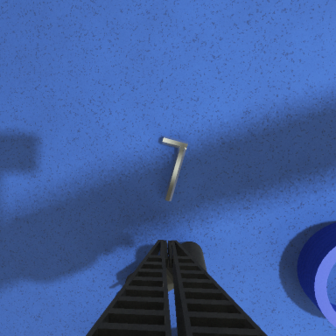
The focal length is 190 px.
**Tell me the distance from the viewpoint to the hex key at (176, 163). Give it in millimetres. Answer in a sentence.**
Looking through the camera, the hex key at (176, 163) is about 183 millimetres away.

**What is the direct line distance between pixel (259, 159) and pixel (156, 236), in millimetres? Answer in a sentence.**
In the real scene, pixel (259, 159) and pixel (156, 236) are separated by 124 millimetres, point to point.

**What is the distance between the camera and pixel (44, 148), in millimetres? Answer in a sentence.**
Measured from the camera, pixel (44, 148) is 197 millimetres away.

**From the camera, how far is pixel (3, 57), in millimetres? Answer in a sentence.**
Measured from the camera, pixel (3, 57) is 189 millimetres away.

